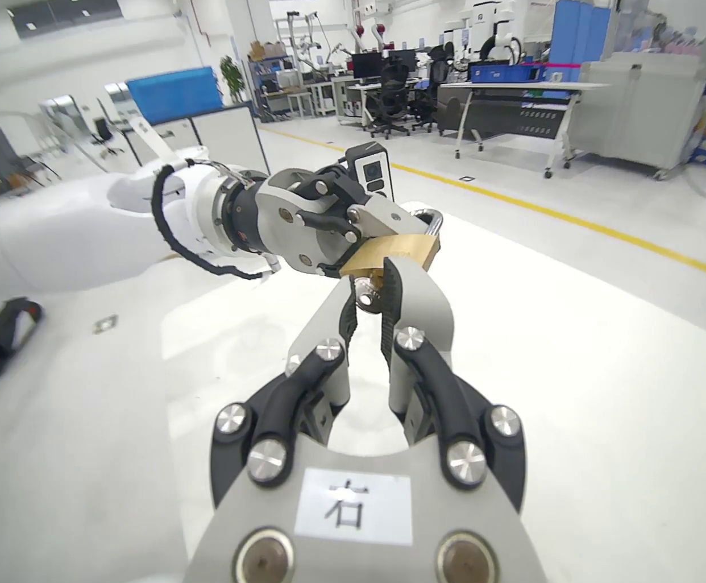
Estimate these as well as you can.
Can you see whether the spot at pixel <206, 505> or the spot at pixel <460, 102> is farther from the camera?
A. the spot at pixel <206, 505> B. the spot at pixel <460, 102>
B
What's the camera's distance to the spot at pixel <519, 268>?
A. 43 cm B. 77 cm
A
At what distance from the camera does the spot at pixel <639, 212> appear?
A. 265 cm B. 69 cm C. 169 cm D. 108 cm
C
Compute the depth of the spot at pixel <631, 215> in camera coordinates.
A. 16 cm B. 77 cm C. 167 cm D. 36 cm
C
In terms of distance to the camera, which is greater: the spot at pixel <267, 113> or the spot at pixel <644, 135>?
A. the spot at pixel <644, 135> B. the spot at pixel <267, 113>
B
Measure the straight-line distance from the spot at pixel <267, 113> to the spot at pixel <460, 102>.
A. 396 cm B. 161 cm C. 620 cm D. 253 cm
A
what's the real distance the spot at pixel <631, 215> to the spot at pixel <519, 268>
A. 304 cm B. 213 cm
B
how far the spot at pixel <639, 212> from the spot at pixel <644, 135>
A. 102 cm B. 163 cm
A
